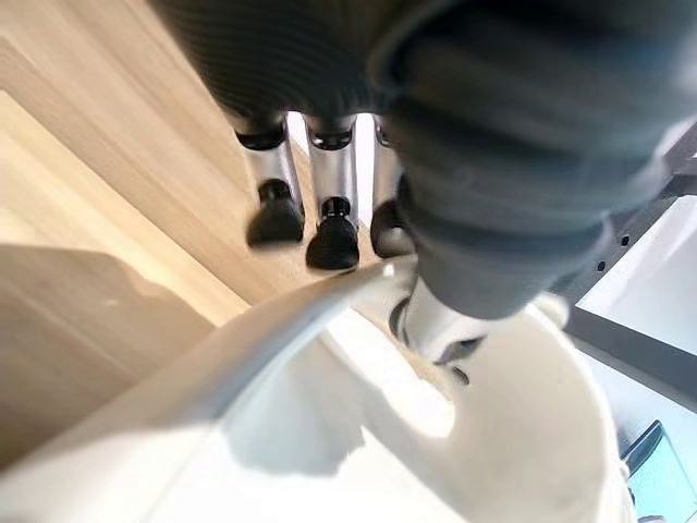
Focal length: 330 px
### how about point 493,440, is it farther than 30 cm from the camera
nope

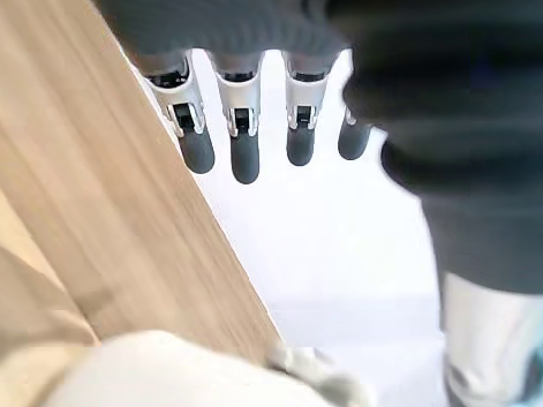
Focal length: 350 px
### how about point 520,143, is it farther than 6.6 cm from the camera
nope

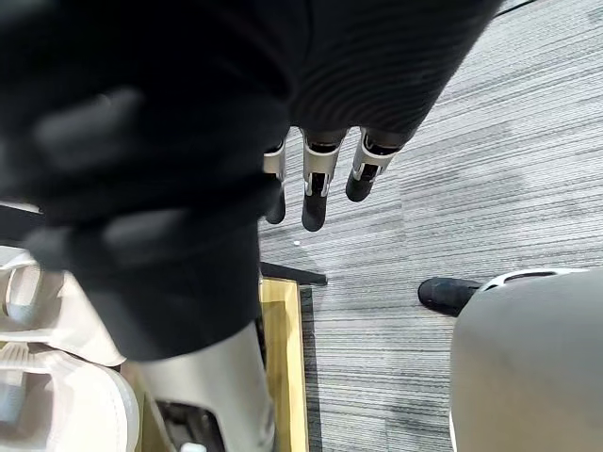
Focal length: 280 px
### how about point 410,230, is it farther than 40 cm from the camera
yep

